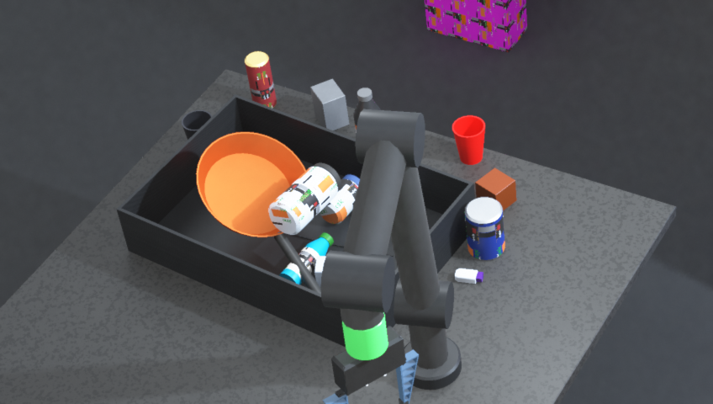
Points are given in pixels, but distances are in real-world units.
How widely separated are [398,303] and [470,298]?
0.310 m

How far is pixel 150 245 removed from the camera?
3.367 metres

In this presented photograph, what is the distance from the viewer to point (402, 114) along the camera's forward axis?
2591mm

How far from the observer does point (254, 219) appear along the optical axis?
3361mm

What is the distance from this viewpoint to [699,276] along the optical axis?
4027 millimetres

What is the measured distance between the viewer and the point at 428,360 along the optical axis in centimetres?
305.3

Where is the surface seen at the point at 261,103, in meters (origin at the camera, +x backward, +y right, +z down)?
(-3.690, -0.210, -0.219)

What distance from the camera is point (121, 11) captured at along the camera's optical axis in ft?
16.638

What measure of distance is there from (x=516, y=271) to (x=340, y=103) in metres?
0.592

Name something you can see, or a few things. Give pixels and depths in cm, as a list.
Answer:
- bottle (308, 257): 329.9 cm
- pan (250, 187): 339.3 cm

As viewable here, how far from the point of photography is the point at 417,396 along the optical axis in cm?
307.2

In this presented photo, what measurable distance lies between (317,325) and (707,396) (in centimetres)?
106.2

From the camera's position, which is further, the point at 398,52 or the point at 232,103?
the point at 398,52

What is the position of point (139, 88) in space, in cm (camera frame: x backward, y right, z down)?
(-478.8, -62.4, -32.6)

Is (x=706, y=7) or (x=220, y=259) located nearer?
(x=220, y=259)

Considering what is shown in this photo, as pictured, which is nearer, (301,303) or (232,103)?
(301,303)

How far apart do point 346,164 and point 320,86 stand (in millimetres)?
224

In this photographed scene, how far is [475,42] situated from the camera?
4764 millimetres
